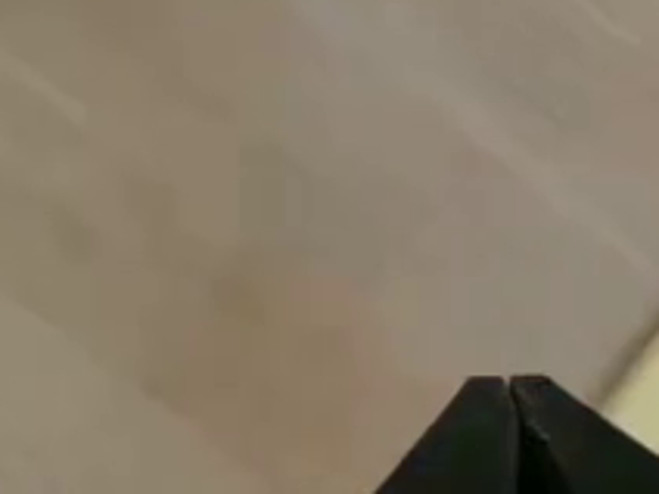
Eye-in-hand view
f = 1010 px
Looking through the camera, the spot at pixel (113,237) is about 245 mm away.
A string stretched from the spot at pixel (377,315) to the spot at pixel (23,448) would measure 90 mm.
Seen from the camera, the spot at pixel (377,315) lies at a depth of 248 mm.
Relative to the camera, the spot at pixel (651,330) sits at a depth of 250 mm.
As far as I can tell, the spot at pixel (402,7) is 245 mm from the camera.
A string stretched from the spot at pixel (651,330) to the spot at pixel (107,191) would measure 139 mm.
Measured from the camera, the spot at pixel (23,448) is 246 mm away.
